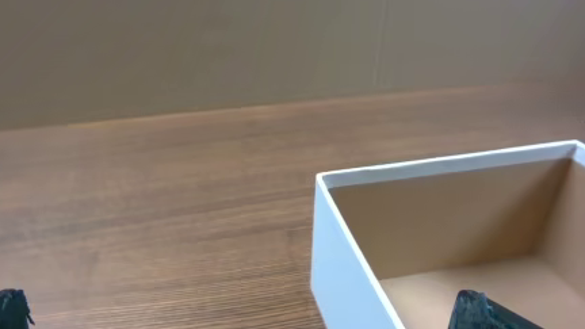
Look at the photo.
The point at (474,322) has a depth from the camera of 9.1 cm.
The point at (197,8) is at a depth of 53.4 cm.
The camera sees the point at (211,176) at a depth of 46.2 cm.
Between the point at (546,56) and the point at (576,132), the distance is 18.6 cm.
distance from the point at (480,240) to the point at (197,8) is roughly 40.6 cm
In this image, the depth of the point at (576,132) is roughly 55.6 cm.
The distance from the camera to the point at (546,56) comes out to 69.1 cm.
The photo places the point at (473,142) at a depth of 53.1 cm.
